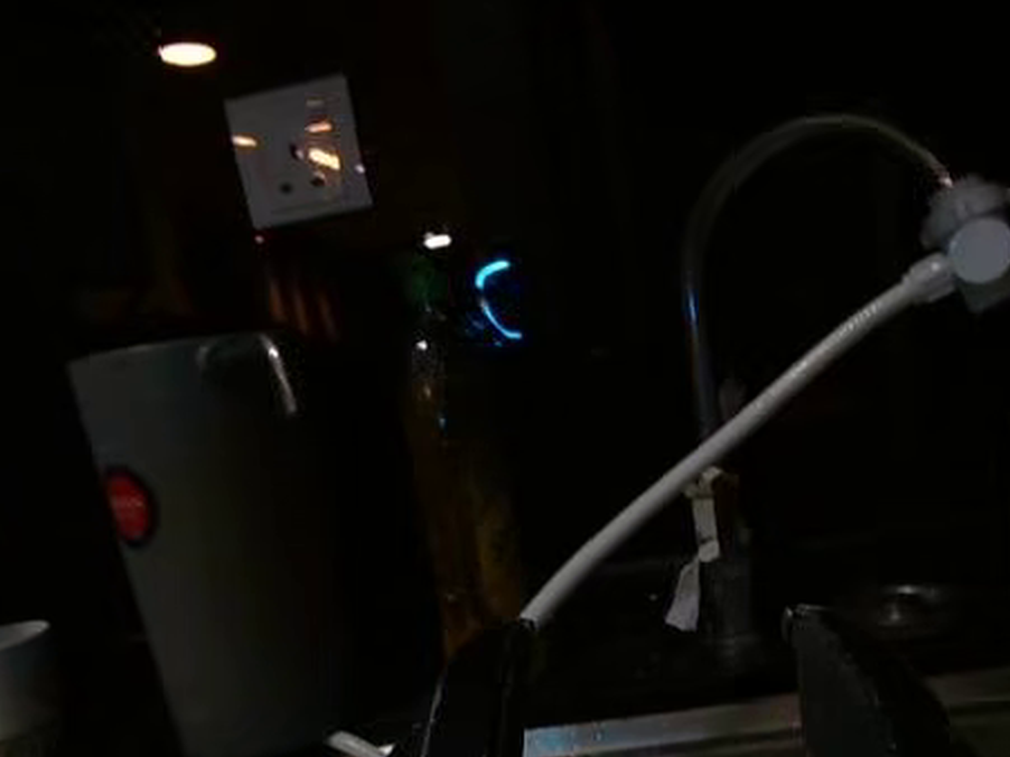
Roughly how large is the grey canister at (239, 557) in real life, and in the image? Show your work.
Real size ≈ 23.9 cm
Edges: (185, 339), (288, 752)
Size in pixels = sqrt((288 - 185)^2 + (752 - 339)^2) = 426 px
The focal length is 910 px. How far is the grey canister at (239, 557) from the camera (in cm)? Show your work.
Distance = focal length * real size / size in pixels = 910 * 23.9 / 426 = 51.1 cm
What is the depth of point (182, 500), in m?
0.496
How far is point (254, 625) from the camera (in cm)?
51.2
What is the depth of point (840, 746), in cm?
8.8
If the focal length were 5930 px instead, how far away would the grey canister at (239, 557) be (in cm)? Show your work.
Distance = focal length * real size / size in pixels = 5930 * 23.9 / 426 = 332.7 cm
